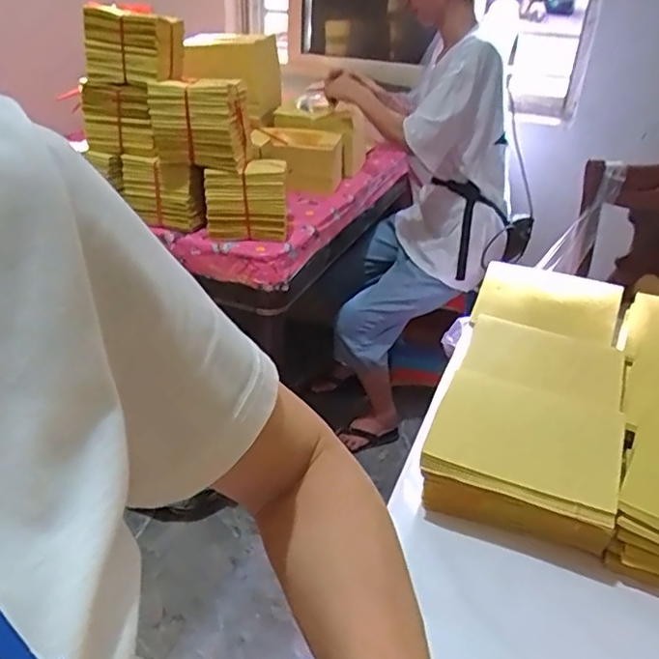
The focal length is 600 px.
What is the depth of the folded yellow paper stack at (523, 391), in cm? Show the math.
Edge pixels: (525, 266), (525, 534)
Physical span ≈ 28.5 cm
Span in pixels = 534 − 266 = 268 px
Distance = focal length × physical span / span in pixels = 600 × 28.5 / 268 = 63.8 cm
